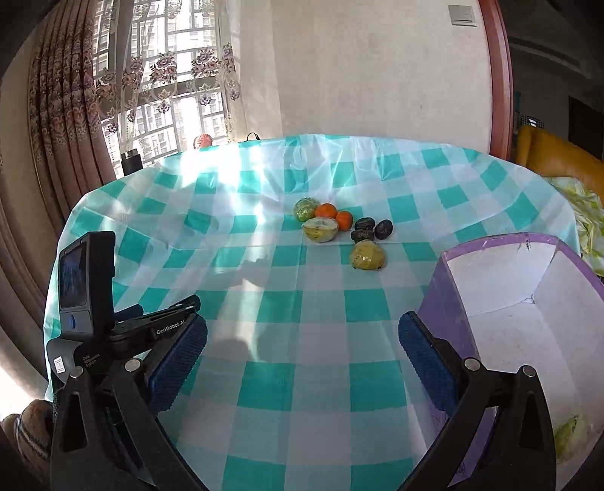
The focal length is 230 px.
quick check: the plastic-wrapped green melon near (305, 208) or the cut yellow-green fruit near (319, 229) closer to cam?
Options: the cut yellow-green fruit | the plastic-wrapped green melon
the cut yellow-green fruit
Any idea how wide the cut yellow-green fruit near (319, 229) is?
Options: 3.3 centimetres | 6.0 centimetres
6.0 centimetres
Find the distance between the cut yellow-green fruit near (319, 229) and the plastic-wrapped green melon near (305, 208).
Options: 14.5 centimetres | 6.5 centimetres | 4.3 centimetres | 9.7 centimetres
9.7 centimetres
